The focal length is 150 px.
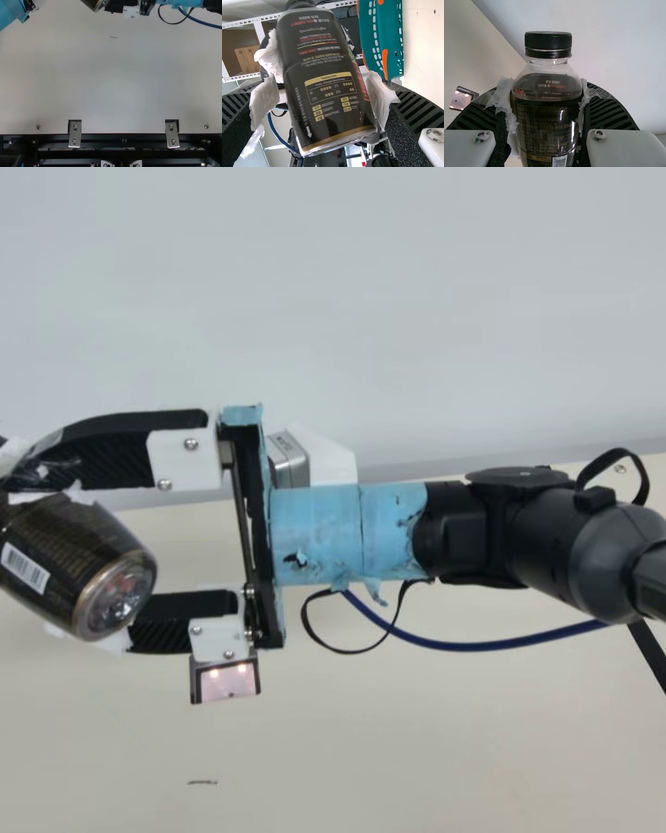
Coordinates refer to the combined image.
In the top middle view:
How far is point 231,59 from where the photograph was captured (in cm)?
112.6

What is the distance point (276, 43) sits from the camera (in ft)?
0.41

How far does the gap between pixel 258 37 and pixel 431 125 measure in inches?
45.04

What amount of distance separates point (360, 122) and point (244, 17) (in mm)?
1692

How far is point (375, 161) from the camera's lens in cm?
47.2

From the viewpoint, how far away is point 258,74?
3.631 feet

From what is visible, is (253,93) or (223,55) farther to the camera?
(223,55)

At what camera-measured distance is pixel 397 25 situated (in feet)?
1.38

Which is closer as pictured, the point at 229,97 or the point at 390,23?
the point at 229,97

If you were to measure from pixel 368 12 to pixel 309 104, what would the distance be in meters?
0.63

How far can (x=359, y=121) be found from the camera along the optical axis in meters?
0.09

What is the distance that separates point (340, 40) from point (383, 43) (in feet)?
1.17

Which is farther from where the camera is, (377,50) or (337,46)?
(377,50)

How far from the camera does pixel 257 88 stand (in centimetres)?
9.2

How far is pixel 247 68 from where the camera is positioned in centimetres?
111.3

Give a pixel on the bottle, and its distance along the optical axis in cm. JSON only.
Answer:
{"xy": [327, 75], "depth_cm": 9.3}

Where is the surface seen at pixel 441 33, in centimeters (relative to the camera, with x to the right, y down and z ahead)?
(20.6, -9.4, 28.0)

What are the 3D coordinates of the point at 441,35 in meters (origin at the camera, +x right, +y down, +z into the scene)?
(0.207, -0.091, 0.280)
